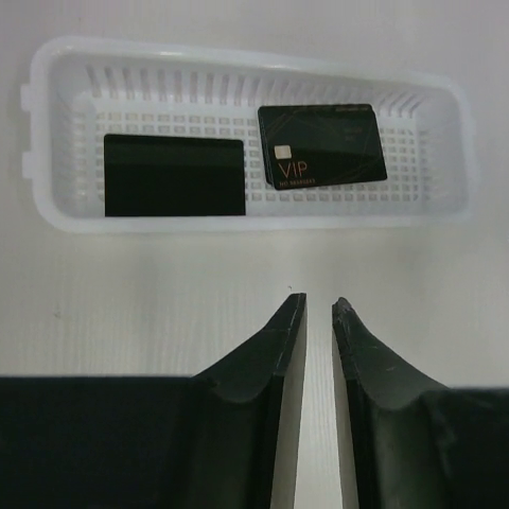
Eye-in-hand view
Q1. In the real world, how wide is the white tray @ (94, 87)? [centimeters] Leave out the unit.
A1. 10.7

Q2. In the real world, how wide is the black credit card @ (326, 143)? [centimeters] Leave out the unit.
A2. 5.8

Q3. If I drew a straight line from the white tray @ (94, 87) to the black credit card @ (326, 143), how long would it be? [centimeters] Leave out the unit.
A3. 15.1

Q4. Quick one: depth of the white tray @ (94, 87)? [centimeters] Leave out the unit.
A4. 25.4

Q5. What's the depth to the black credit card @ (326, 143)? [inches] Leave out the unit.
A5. 11.5

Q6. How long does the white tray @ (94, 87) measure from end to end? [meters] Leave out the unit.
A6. 0.272

